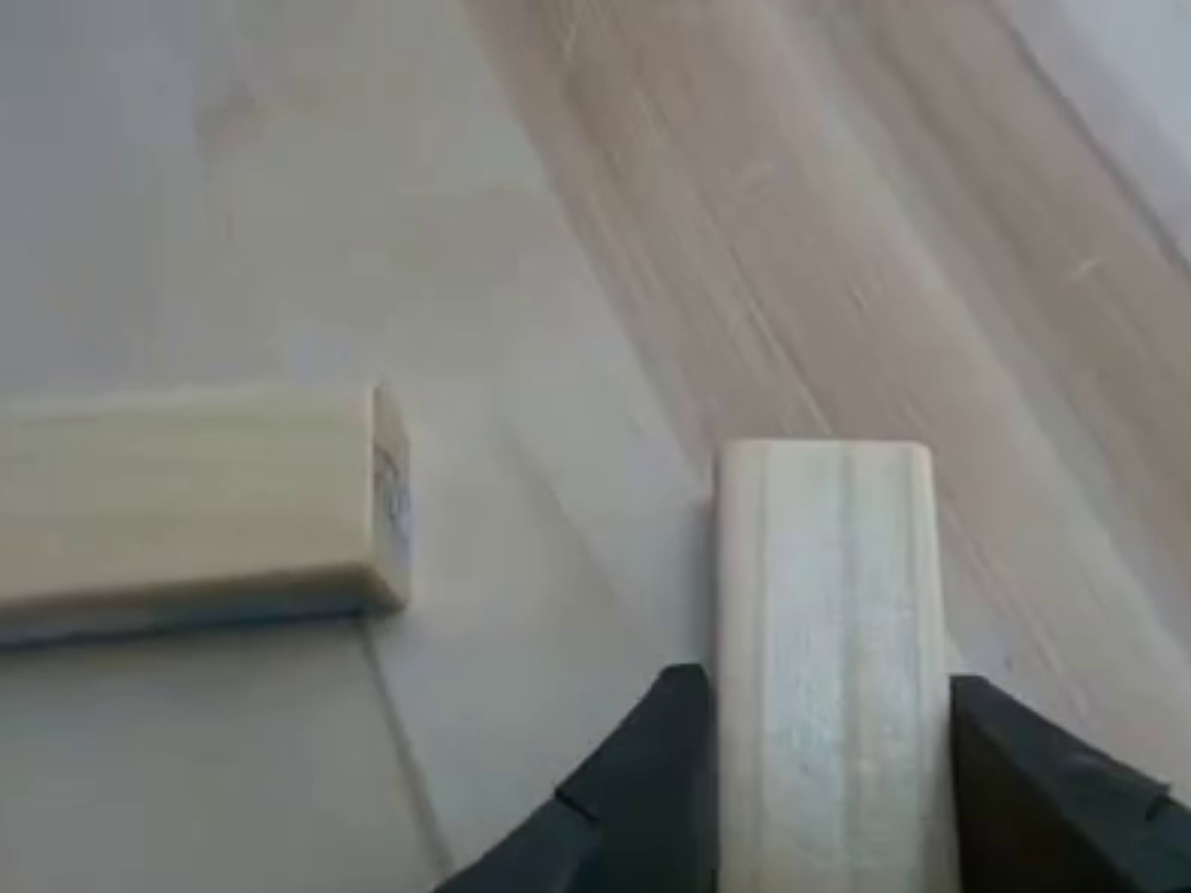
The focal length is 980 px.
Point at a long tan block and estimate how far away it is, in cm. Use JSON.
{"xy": [22, 526], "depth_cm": 10.2}
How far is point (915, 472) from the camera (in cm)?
10.8
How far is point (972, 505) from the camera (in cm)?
12.3
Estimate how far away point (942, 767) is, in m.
0.096
